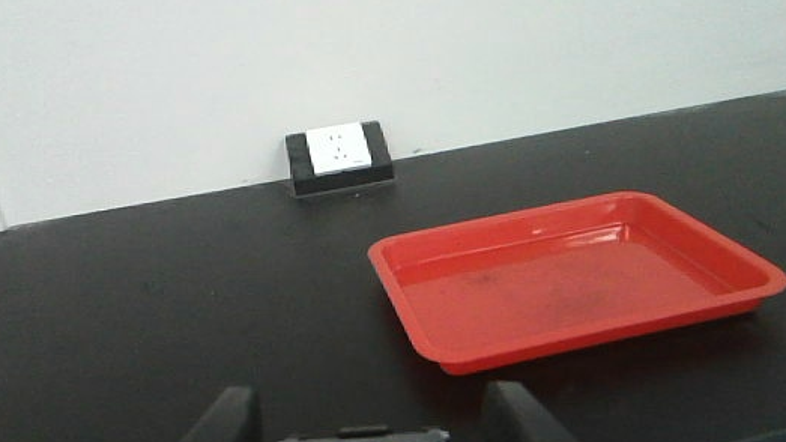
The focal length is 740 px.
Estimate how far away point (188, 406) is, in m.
0.630
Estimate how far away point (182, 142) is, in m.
1.107
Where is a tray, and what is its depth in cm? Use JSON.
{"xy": [507, 289], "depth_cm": 74.3}
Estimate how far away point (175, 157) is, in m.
1.113
